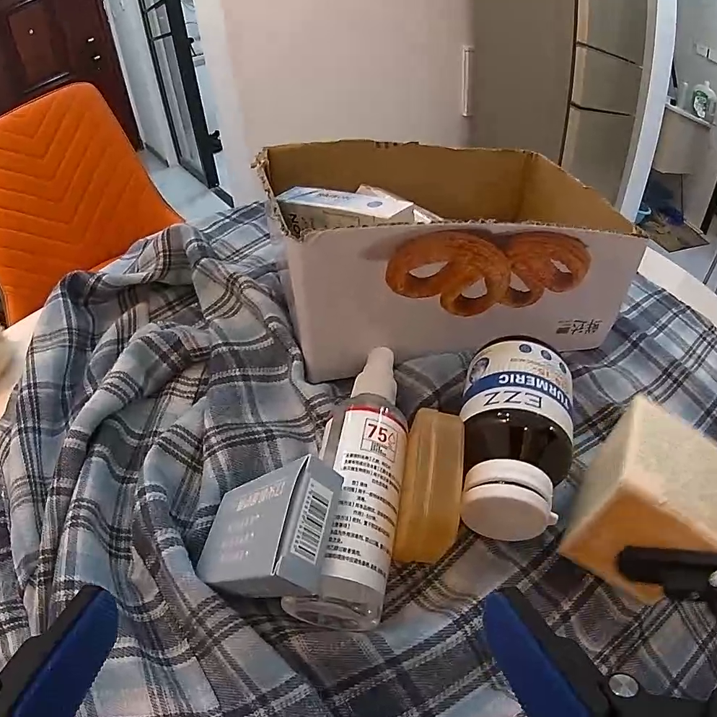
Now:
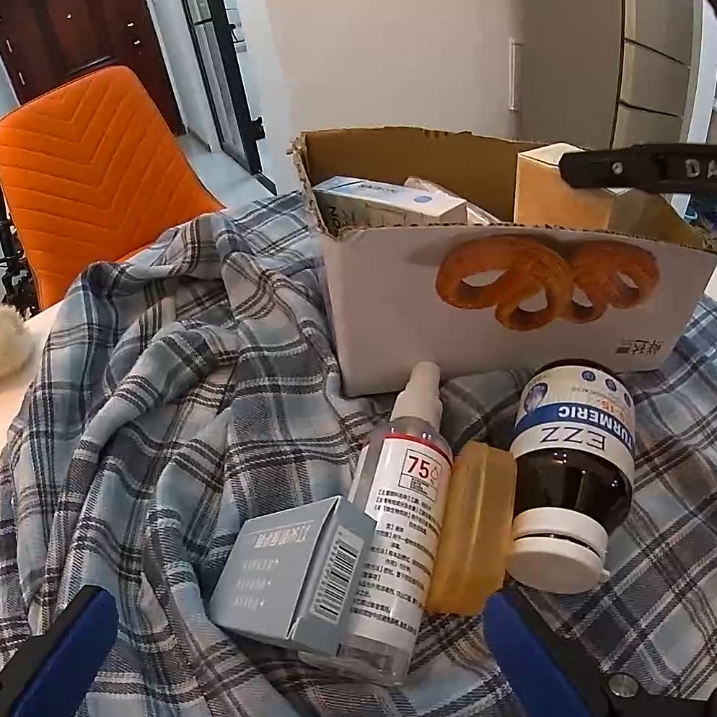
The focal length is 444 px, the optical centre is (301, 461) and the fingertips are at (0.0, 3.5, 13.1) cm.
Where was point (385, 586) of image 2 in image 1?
[355, 533]
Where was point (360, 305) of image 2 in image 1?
[319, 299]
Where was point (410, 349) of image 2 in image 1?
[366, 336]
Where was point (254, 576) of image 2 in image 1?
[237, 534]
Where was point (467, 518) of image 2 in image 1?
[422, 472]
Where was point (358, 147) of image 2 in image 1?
[316, 159]
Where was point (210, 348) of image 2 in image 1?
[184, 346]
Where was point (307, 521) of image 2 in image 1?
[282, 478]
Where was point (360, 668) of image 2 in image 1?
[338, 612]
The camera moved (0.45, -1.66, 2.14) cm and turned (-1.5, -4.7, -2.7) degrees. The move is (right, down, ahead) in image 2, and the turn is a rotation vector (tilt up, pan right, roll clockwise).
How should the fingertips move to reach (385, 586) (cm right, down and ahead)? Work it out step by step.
Same point in image 1: (355, 533)
Lens distortion: small
Without the rotation = (355, 533) rotated by (1.5, 4.7, 2.7) degrees = (389, 525)
Parallax in y = 525 − 586 = -61 px
Pixels from centre = 525 − 461 = 64 px
Depth = (focal length × move down − pixels from centre × move ahead) ÷ parallax = (444 × (-1.66) − 64 × 2.14) ÷ (-61) = (-737.04 − 136.96) ÷ (-61) = -874 ÷ (-61) = 14.3 cm
Right of the camera ≈ 2.8 cm
Down from the camera ≈ 4.2 cm
Offset = (right, down, depth) − fingertips = (2.8, 4.2, 14.3) − (0.0, 3.5, 13.1) = (2.8, 0.7, 1.2) cm
Between the fingers? maybe
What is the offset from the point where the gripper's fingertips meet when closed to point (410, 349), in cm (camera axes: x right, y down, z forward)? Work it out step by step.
Same point in image 1: (366, 336)
Lens distortion: small
Without the rotation = (366, 336) rotated by (1.5, 4.7, 2.7) degrees = (411, 325)
Parallax in y = 325 − 349 = -24 px
Pixels from centre = 325 − 461 = -136 px
Depth = (focal length × move down − pixels from centre × move ahead) ÷ parallax = (444 × (-1.66) − (-136) × 2.14) ÷ (-24) = (-737.04 − (-291.04)) ÷ (-24) = -446 ÷ (-24) = 18.6 cm
Right of the camera ≈ 4.8 cm
Down from the camera ≈ -4.9 cm
Offset = (right, down, depth) − fingertips = (4.8, -4.9, 18.6) − (0.0, 3.5, 13.1) = (4.8, -8.4, 5.5) cm
Between the fingers? no
